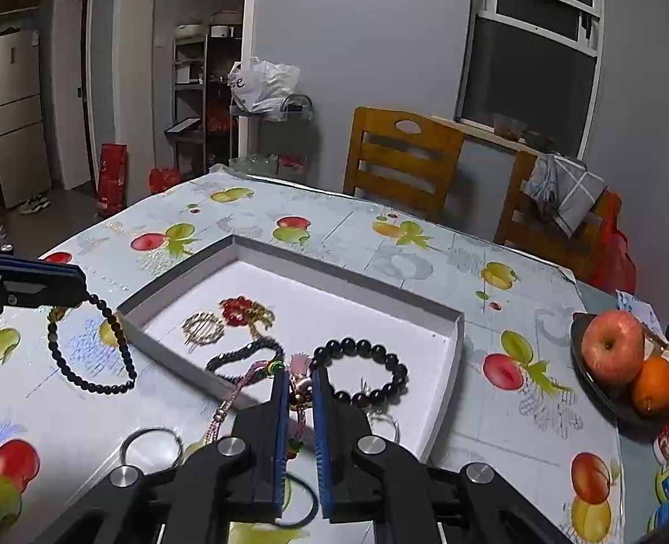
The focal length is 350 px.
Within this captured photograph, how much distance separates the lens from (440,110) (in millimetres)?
1177

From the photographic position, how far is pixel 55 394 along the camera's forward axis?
220mm

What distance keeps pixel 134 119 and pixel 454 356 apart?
8.526 feet

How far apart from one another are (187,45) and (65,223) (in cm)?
164.2

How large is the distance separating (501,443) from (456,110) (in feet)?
3.998

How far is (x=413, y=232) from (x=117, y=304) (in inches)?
18.57

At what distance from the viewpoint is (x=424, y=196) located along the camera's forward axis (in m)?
1.202

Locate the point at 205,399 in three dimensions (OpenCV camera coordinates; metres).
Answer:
(-0.106, 0.106, 0.259)

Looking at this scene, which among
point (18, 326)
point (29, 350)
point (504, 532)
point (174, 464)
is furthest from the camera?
point (18, 326)

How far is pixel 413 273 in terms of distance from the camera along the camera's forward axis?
47.7 centimetres

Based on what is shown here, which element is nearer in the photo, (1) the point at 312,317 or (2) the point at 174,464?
(2) the point at 174,464

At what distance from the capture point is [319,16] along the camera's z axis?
1.143m

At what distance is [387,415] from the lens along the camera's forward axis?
26.9cm

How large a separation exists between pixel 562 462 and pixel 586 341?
14.9 centimetres

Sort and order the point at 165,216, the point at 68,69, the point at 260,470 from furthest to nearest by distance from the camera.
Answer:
1. the point at 68,69
2. the point at 165,216
3. the point at 260,470

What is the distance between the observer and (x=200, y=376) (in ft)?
0.814

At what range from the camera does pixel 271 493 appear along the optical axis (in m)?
0.064

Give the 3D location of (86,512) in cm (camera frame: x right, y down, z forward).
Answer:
(-5.0, 4.9, 4.4)

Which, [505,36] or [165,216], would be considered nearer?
[165,216]

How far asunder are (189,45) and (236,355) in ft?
8.813

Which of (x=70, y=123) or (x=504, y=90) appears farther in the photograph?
(x=70, y=123)

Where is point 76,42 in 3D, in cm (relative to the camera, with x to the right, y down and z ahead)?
(-230.6, -225.1, 201.2)

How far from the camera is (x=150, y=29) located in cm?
175.3
